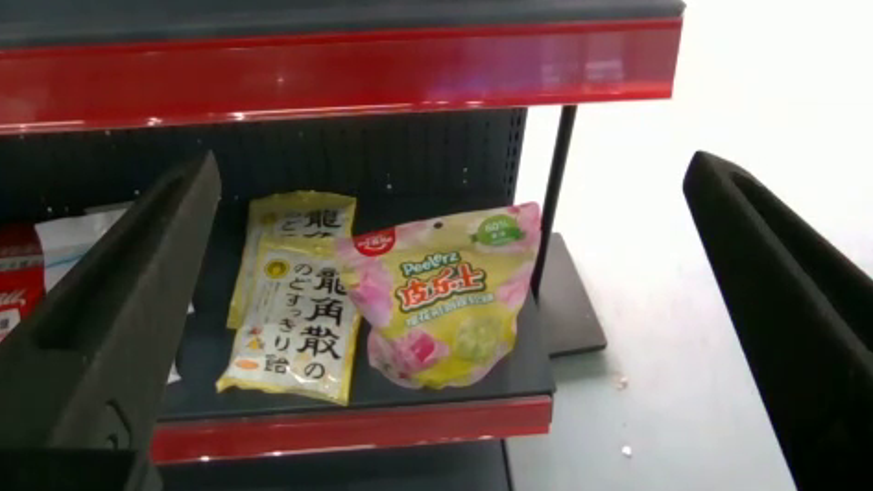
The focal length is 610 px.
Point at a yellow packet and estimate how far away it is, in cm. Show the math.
Position in the image: (299, 331)
Endpoints: (246, 312), (356, 325)
Apparent span = √((356 - 246)² + (325 - 312)²) = 111 px
Real span ≈ 11.9 cm
Depth = focal length · real span / apparent span = 610 · 11.9 / 111 = 65.4 cm
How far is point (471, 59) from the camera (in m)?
0.303
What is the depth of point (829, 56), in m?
2.001
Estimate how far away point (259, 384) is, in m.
0.602
